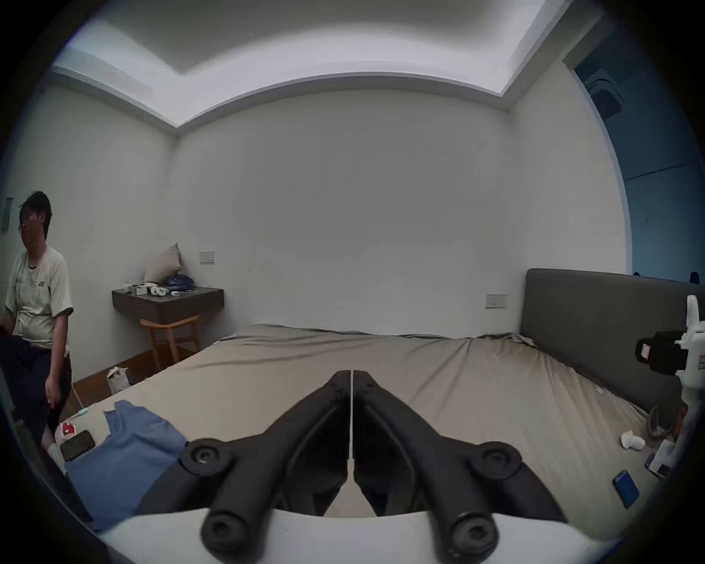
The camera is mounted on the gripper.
[request] please estimate depth for the spot at pixel (233, 225)
1: 138 centimetres 2: 80 centimetres
[reply] 1
[request] Find the distance between the spot at pixel (235, 183) and the camera.
1: 135 centimetres 2: 69 centimetres
[reply] 1
[request] I need to know which is nearer the camera, the spot at pixel (430, 239) or the spot at pixel (187, 274).
1: the spot at pixel (187, 274) 2: the spot at pixel (430, 239)
[reply] 2
